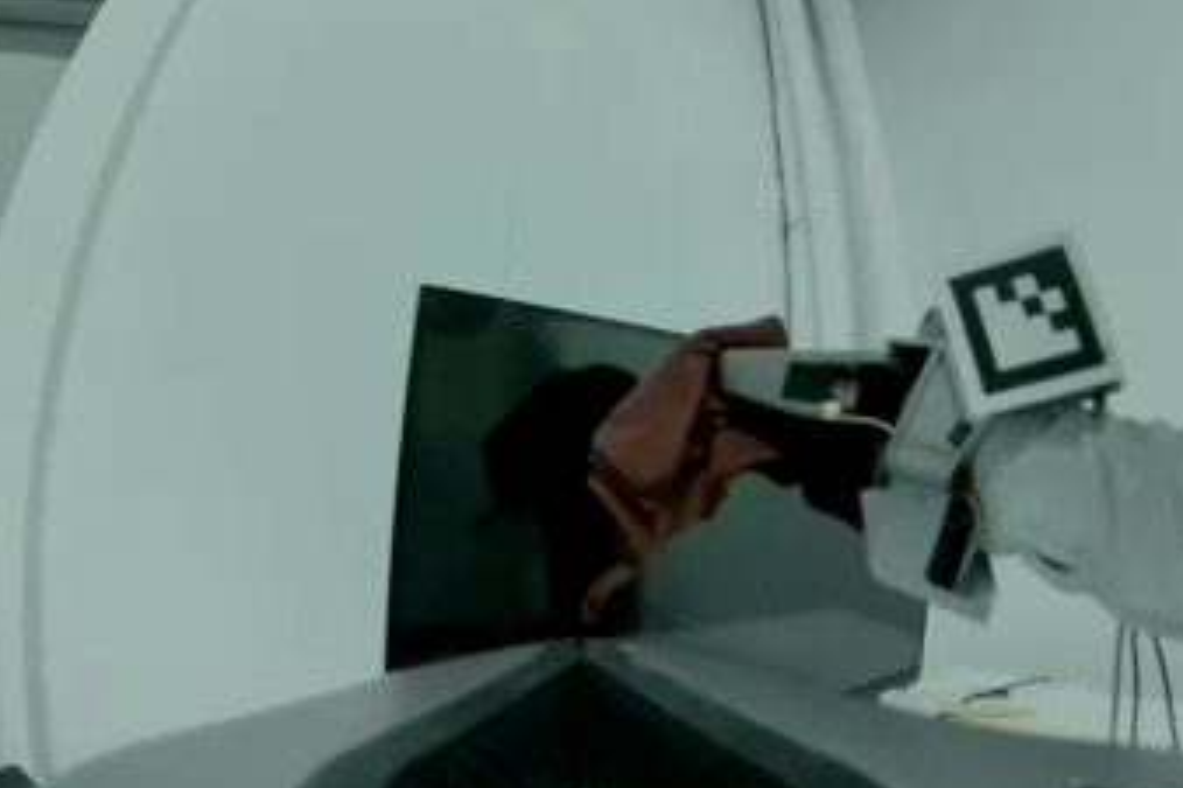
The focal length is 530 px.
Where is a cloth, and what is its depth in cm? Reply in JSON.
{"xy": [670, 457], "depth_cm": 29.0}
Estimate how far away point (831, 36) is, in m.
1.077
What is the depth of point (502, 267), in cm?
64.2
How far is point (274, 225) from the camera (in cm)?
51.7
